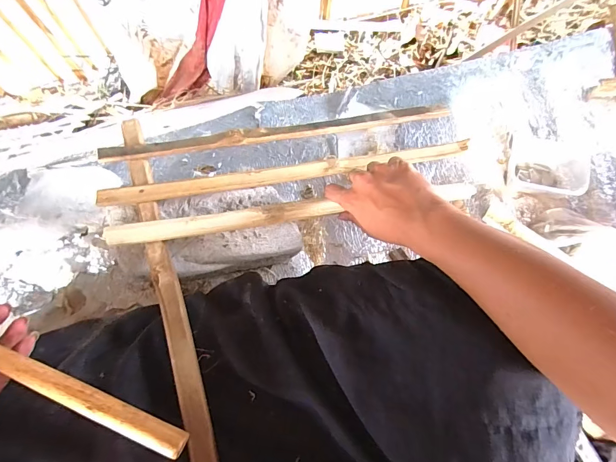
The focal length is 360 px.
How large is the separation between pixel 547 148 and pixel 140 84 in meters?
1.136

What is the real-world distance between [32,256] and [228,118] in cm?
36.2

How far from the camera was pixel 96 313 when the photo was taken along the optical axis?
49.8 centimetres

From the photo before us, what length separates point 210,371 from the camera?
0.380 meters

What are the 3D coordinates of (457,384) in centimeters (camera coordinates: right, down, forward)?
(11.8, 12.2, 28.1)

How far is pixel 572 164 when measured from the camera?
547 millimetres

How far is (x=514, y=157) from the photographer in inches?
23.08

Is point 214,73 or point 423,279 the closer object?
point 423,279

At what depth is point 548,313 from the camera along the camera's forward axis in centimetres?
24.8

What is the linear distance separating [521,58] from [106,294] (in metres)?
0.795

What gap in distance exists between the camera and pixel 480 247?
295 mm

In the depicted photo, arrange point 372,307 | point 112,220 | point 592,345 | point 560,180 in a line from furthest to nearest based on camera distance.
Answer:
1. point 560,180
2. point 112,220
3. point 372,307
4. point 592,345

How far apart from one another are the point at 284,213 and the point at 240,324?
141 millimetres

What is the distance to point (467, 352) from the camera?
28.5 centimetres

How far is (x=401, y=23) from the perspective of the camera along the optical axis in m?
1.272

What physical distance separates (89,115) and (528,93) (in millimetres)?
1280

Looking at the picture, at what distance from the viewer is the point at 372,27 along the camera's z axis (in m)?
1.283

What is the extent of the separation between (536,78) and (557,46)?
0.091 m

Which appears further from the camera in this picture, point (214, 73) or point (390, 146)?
point (214, 73)

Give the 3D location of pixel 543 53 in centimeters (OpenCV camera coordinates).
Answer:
(42.3, -31.8, 64.4)

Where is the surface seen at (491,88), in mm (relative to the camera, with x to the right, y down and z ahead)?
(320, -249, 626)

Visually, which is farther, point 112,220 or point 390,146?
point 390,146

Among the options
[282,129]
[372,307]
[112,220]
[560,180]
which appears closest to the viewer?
[372,307]
